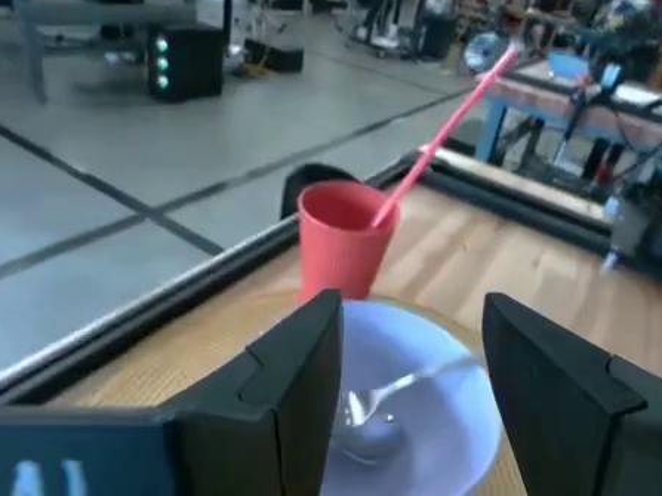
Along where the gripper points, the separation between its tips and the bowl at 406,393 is 190 mm.
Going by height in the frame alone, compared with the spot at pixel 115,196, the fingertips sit lower.
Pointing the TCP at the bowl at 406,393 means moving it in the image down.
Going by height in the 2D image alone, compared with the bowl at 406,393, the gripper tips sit higher.
